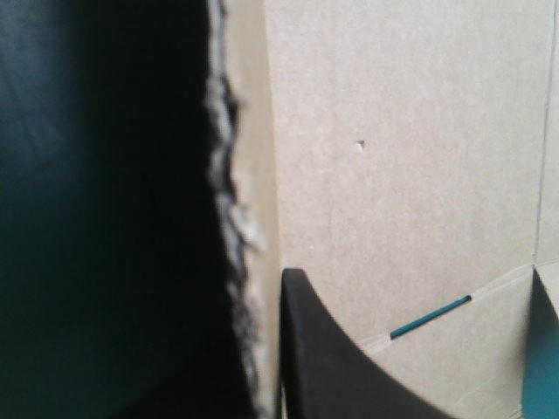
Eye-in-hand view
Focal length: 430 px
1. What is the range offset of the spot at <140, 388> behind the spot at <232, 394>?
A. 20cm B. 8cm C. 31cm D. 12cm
B
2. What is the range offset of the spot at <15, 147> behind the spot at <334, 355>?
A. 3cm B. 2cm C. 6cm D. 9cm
A
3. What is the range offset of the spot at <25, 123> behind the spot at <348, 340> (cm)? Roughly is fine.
3cm
